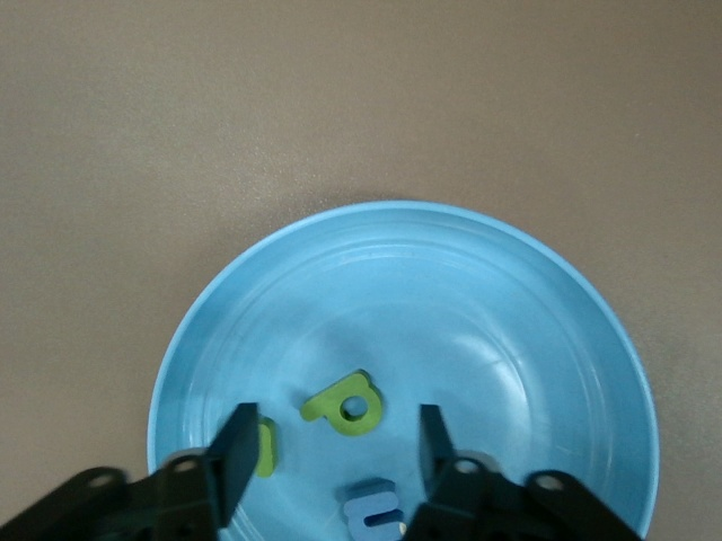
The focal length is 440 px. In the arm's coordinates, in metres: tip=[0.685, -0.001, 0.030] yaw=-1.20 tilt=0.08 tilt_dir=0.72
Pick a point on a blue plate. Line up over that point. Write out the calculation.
Blue plate: pixel (465, 318)
Where the gripper would land: (341, 421)
Error right in the picture ≈ 0.053 m
Error up in the picture ≈ 0.043 m
Picture right, in the arm's axes = (cos(yaw), sin(yaw)) = (cos(-1.20), sin(-1.20)) = (0.362, -0.932)
Picture up, in the arm's axes = (-sin(yaw), cos(yaw)) = (0.932, 0.362)
Move = error right × picture right + error up × picture up = 0.053 × (0.362, -0.932) + 0.043 × (0.932, 0.362) = (0.059, -0.034) m
Goal = tip + move = (0.685, -0.001) + (0.059, -0.034) = (0.744, -0.035) m
Length of the move = √(0.059² + (-0.034)²) = 0.068 m
Lined up before the move (within 0.02 m)? 0.068 ≥ 0.02, so no
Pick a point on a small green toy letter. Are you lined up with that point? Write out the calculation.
Small green toy letter: pixel (350, 402)
Where the gripper would land: (341, 421)
Error right in the picture ≈ 0.003 m
Error up in the picture ≈ 0.007 m
Picture right, in the arm's axes = (cos(yaw), sin(yaw)) = (cos(-1.20), sin(-1.20)) = (0.362, -0.932)
Picture up, in the arm's axes = (-sin(yaw), cos(yaw)) = (0.932, 0.362)
Move = error right × picture right + error up × picture up = 0.003 × (0.362, -0.932) + 0.007 × (0.932, 0.362) = (0.008, 0.000) m
Goal = tip + move = (0.685, -0.001) + (0.008, 0.000) = (0.693, -0.001) m
Length of the move = √(0.008² + 0.000²) = 0.008 m
Lined up (within 0.02 m)? 0.008 < 0.02, so yes
